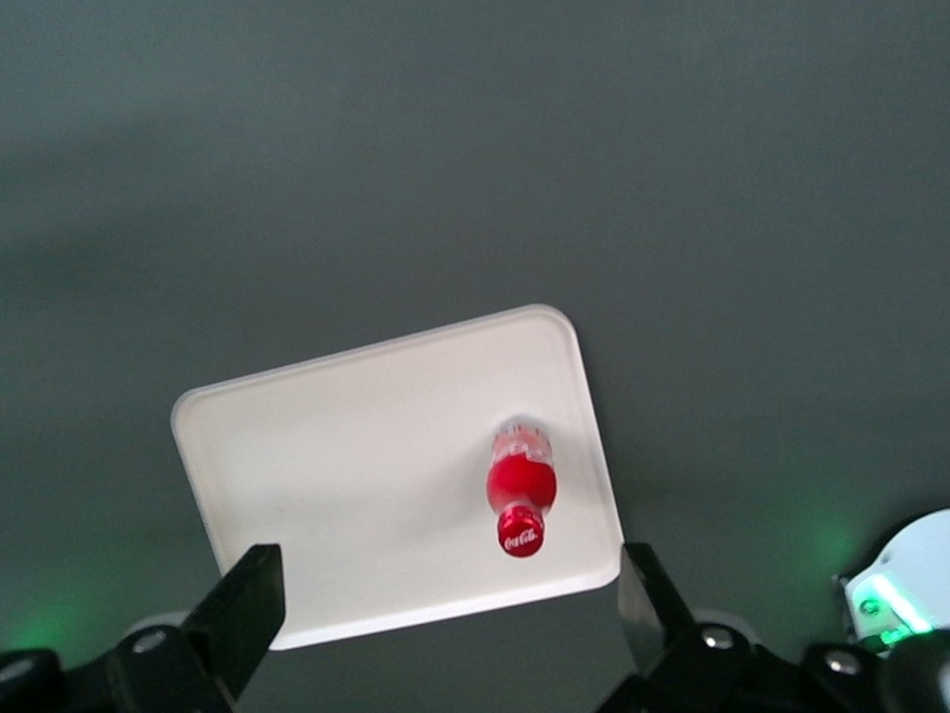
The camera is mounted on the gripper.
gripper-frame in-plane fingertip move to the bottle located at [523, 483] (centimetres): 3.8 to the right, then 6.8 down
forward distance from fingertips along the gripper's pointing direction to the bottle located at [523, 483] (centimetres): 24.5
